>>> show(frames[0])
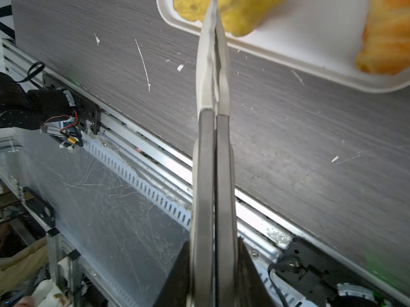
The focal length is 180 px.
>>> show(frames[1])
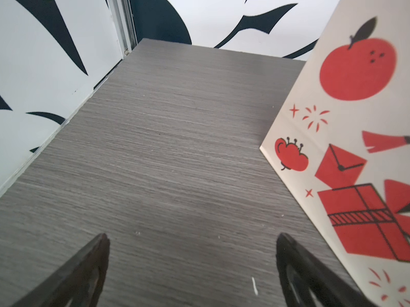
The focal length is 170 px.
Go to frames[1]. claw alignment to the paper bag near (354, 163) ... Right by 117 millimeters; up by 23 millimeters
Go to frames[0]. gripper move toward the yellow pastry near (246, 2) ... Right by 32 millimeters; up by 121 millimeters; forward by 137 millimeters
